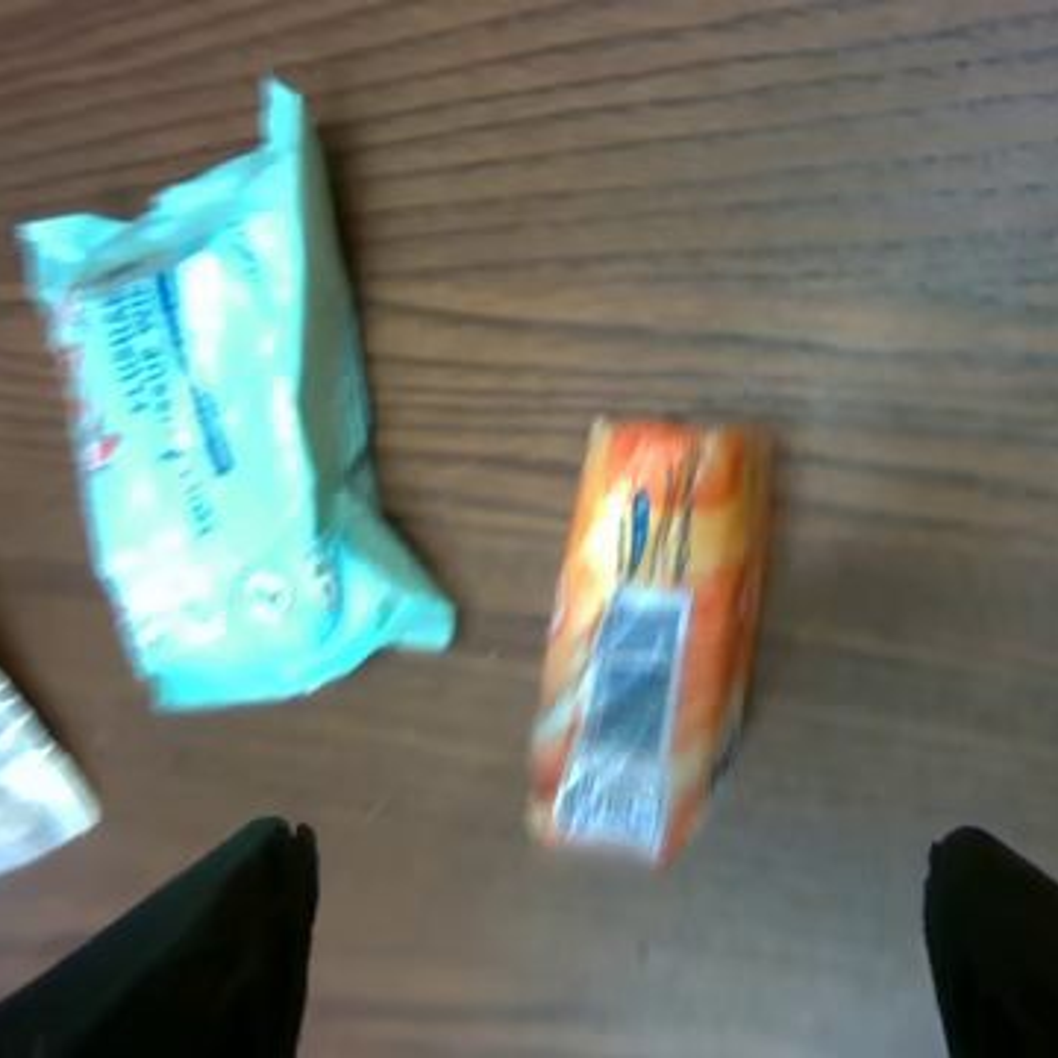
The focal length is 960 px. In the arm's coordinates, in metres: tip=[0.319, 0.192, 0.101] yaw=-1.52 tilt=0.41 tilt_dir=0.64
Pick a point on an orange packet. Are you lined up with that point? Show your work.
Orange packet: pixel (665, 553)
Going straight down, the gripper lands at: (744, 687)
Offset right in the picture: about -0.011 m
Offset up in the picture: about 0.026 m
Picture right, in the arm's axes = (cos(yaw), sin(yaw)) = (cos(-1.52), sin(-1.52)) = (0.051, -0.999)
Picture up, in the arm's axes = (-sin(yaw), cos(yaw)) = (0.999, 0.051)
Move = offset right * picture right + offset up * picture up = -0.011 * (0.051, -0.999) + 0.026 * (0.999, 0.051) = (0.025, 0.012) m
Goal = tip + move = (0.319, 0.192) + (0.025, 0.012) = (0.344, 0.204) m
Distance to move = sqrt(0.025^2 + 0.012^2) = 0.028 m
Lined up (within 0.02 m)? 0.028 >= 0.02, so no
